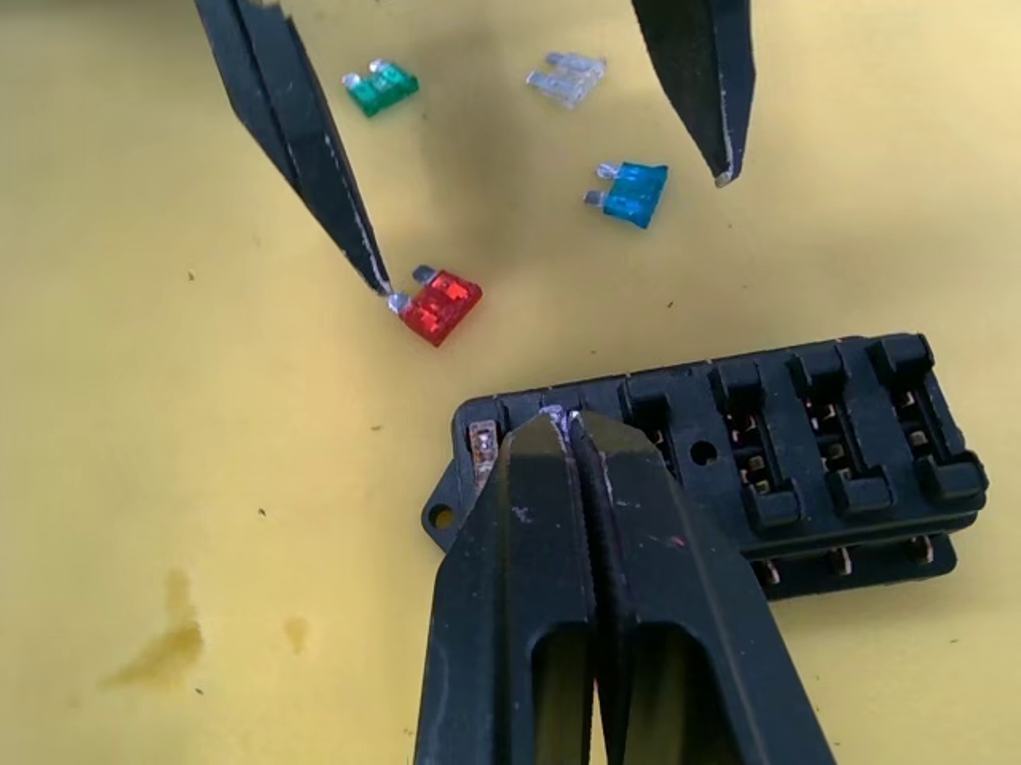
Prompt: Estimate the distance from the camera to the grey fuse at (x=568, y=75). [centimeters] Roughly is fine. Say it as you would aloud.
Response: nineteen centimetres

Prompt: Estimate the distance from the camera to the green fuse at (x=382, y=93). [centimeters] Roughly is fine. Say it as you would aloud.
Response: eighteen centimetres

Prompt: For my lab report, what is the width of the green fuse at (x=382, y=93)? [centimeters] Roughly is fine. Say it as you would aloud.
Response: two centimetres

